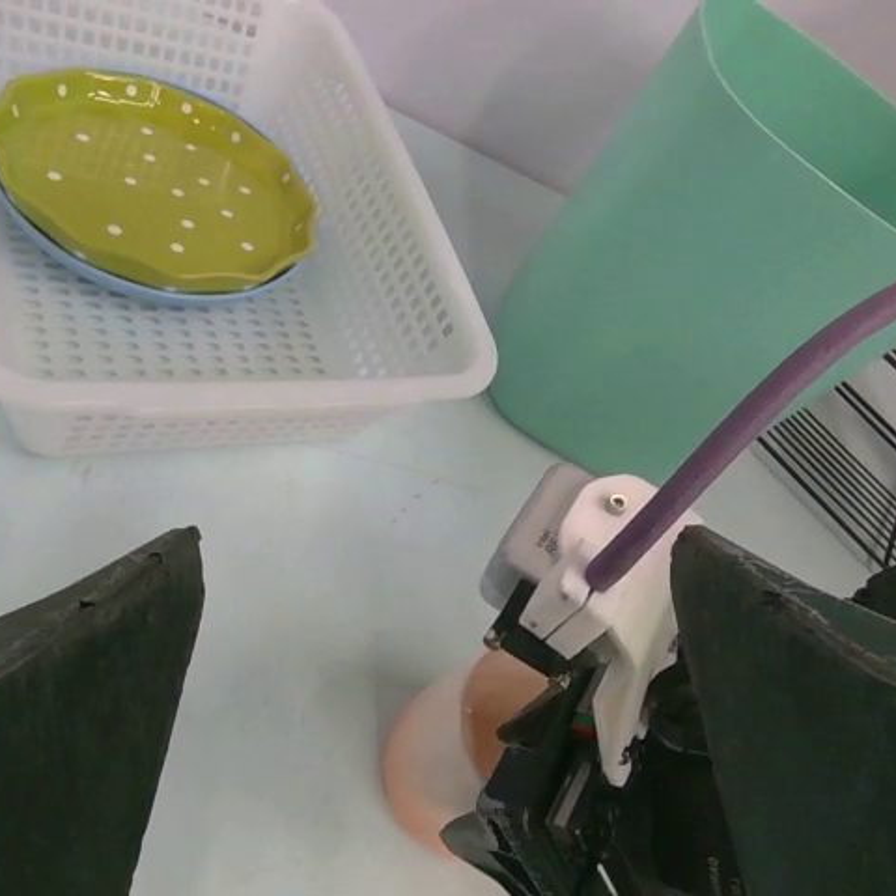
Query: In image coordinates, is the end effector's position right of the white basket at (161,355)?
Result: Yes
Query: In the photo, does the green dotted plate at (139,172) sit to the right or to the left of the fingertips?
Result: Left
